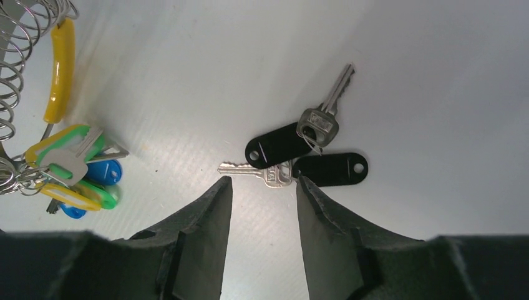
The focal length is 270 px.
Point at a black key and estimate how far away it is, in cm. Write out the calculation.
Location: (333, 170)
Edge pixels: (292, 173), (367, 167)
Apparent size = sqrt((367 - 292)^2 + (173 - 167)^2) = 75 px
Real size: about 4.8 cm
Depth = focal length * real size / apparent size = 270 * 4.8 / 75 = 17.3 cm
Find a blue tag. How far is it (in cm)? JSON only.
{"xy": [103, 174], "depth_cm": 20.8}
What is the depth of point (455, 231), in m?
0.169
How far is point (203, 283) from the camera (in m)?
0.077
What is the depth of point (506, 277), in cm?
3.1
